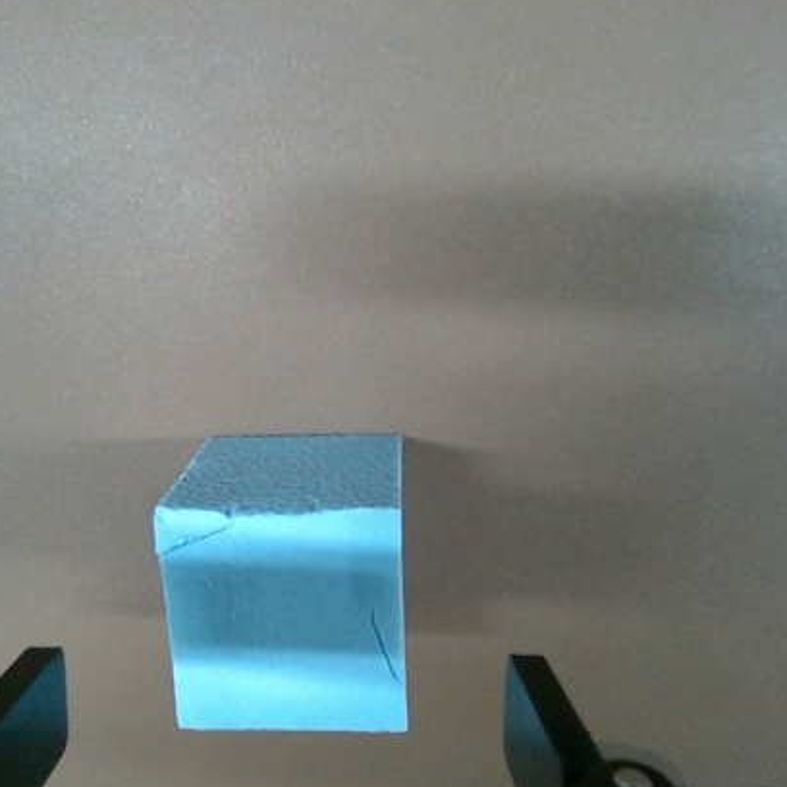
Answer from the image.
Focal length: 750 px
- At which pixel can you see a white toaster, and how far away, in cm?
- I don't see any white toaster in this image.
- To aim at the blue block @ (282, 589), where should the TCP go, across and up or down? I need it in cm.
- 0.2 cm to the left and 1.9 cm up
